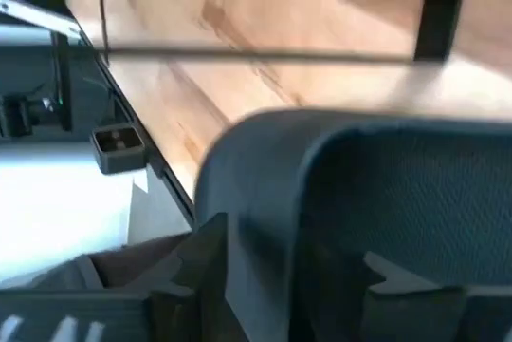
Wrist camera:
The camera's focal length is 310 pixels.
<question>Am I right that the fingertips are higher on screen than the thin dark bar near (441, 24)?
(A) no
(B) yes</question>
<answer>A</answer>
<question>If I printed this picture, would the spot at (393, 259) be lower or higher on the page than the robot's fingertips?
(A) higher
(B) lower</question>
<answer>B</answer>
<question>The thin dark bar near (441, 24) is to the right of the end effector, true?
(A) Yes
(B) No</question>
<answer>A</answer>
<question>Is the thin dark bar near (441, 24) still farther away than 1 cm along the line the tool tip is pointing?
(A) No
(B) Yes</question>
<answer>B</answer>
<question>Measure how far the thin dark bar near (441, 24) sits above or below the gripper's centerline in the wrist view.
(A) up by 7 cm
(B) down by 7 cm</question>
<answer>A</answer>
